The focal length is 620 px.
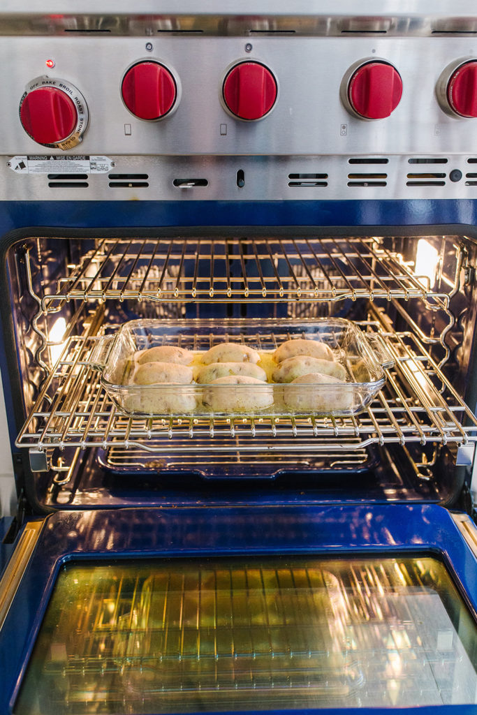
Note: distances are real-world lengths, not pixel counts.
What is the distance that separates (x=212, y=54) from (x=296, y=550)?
2.60 ft

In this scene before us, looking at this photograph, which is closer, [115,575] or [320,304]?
[115,575]

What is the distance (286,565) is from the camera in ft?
3.52

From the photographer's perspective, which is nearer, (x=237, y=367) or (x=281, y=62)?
(x=281, y=62)

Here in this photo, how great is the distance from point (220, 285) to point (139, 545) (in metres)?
0.67

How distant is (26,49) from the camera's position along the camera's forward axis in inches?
33.3

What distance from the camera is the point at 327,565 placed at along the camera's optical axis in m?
1.08

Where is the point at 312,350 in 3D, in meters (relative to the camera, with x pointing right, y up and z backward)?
(0.15, 0.01, -1.28)

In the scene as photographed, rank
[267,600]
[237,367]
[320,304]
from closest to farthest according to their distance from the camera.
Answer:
[267,600], [237,367], [320,304]

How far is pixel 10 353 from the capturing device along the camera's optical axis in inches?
41.2

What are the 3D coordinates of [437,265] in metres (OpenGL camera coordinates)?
(0.40, 0.19, -1.26)

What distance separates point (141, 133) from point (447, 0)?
448 millimetres

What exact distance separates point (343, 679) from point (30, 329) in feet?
2.58

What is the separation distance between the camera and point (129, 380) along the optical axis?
1.24 meters

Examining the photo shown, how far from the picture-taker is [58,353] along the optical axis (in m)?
1.37

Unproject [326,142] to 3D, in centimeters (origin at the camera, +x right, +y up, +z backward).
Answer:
(13, 31, -91)

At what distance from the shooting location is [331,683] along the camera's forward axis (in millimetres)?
884

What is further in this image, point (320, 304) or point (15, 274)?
point (320, 304)

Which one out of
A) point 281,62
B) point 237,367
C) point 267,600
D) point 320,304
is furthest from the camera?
point 320,304

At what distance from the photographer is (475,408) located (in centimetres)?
111

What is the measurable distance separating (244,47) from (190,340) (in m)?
0.71

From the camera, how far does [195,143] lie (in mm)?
902

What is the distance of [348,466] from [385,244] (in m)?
0.57
